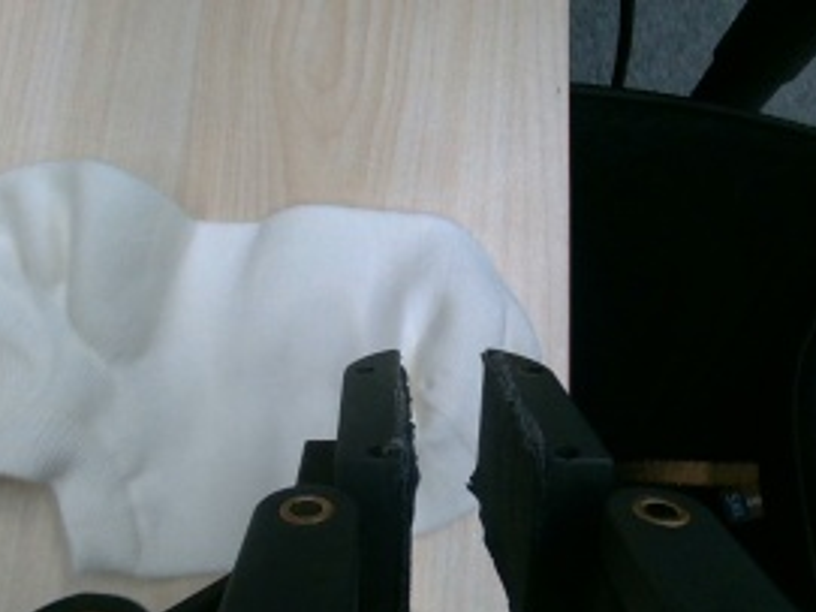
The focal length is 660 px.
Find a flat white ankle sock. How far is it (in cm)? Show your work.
Location: (200, 348)
Endpoints: (185, 574), (241, 225)
Span in pixels = sqrt((241 - 185)**2 + (574 - 225)**2) = 353 px
Real span ~ 8.6 cm
Depth = focal length * real span / span in pixels = 660 * 8.6 / 353 = 16.1 cm
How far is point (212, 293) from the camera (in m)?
0.16
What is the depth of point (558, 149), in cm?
18.7
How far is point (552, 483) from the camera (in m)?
0.07
